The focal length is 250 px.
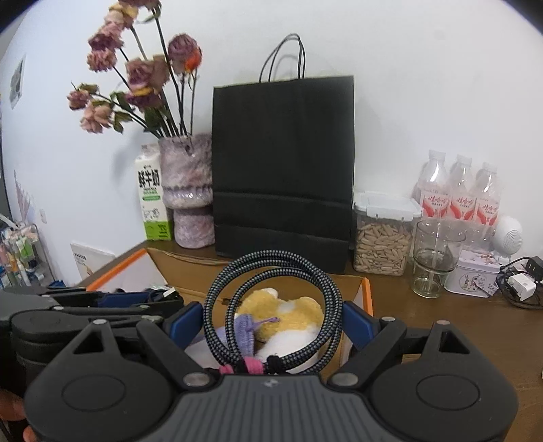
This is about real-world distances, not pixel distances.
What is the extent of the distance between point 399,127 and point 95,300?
1.735ft

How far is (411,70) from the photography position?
33.4 centimetres

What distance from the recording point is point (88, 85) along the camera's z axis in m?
0.373

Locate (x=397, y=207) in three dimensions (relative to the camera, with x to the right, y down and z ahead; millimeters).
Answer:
(204, -62, 371)

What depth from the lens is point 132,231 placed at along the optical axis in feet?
2.467

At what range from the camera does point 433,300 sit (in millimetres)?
338

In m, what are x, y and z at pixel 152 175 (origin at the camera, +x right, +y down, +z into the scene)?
(-0.270, -0.157, 0.512)

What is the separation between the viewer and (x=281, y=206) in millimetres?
424

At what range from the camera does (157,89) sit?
33.5cm

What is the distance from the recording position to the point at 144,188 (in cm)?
52.5

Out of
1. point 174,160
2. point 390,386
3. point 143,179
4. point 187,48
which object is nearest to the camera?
point 390,386

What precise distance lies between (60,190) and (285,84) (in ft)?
3.742

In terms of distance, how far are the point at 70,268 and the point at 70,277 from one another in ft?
0.301

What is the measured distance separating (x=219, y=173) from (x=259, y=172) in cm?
7.9

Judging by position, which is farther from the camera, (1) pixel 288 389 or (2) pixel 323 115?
(2) pixel 323 115

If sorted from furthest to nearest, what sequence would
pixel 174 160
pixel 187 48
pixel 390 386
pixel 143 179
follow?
pixel 143 179, pixel 174 160, pixel 187 48, pixel 390 386

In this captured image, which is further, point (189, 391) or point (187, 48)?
point (187, 48)

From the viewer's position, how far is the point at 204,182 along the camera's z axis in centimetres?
47.2

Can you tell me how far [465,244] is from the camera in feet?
1.202

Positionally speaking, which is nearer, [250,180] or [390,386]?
[390,386]

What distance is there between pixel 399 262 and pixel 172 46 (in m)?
0.527

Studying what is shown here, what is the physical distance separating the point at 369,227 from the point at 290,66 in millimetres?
349

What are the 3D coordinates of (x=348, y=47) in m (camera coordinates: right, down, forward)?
(0.145, -0.377, 0.355)
